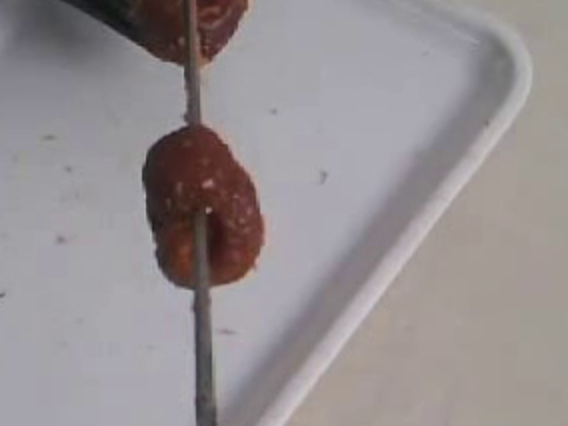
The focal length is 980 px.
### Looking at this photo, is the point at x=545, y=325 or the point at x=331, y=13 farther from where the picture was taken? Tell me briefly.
The farther one is the point at x=331, y=13.

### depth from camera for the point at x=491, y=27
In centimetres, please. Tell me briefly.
About 36.7cm.

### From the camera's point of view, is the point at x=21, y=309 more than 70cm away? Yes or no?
no

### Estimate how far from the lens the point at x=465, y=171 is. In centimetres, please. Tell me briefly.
About 34.2cm.

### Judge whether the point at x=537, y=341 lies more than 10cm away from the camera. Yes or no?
yes

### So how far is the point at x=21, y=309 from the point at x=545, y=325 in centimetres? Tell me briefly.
I'd say 16.9cm.

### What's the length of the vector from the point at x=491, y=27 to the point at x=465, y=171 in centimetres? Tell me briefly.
Somewhere around 5.9cm.

